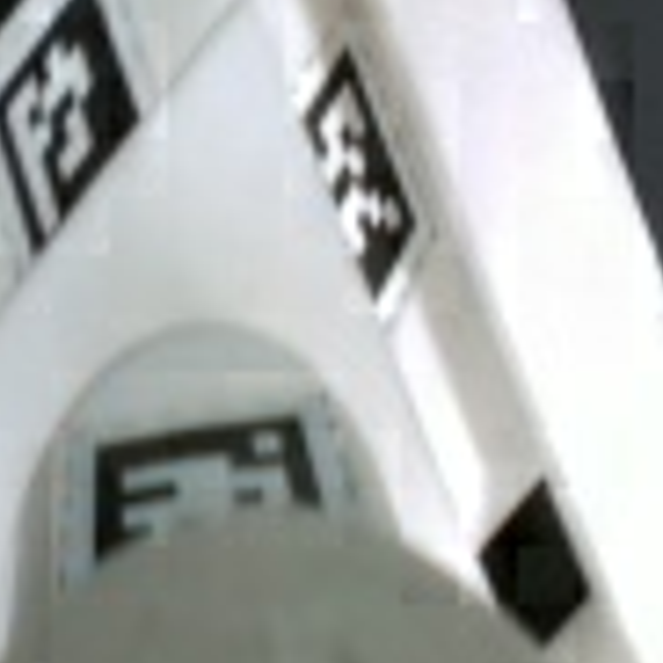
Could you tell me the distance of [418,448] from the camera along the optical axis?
13.5 centimetres

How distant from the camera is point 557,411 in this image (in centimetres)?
16.9

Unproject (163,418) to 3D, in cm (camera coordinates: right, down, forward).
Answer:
(-1.8, 0.5, 12.1)

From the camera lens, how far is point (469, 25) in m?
0.16

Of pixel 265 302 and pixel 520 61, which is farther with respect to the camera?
pixel 520 61

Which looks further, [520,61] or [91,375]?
[520,61]

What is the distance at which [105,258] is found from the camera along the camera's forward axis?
0.13m

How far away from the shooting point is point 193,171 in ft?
0.42

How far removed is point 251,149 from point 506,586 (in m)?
0.09

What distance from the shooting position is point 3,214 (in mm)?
170

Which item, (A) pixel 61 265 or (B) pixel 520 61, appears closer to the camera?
(A) pixel 61 265

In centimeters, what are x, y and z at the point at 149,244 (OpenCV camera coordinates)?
(-2.0, -0.6, 12.8)

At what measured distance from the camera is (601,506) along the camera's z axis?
171 mm

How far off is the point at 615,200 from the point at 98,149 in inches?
2.87

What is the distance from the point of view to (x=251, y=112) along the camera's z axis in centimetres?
12.7

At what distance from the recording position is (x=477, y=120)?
161mm

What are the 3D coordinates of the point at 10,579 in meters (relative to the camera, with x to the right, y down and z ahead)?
(-0.037, 0.016, 0.130)

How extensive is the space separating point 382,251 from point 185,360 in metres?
0.06

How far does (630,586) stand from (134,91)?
8.3cm

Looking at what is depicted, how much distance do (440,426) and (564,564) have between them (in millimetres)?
30

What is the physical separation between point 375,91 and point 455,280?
0.02m
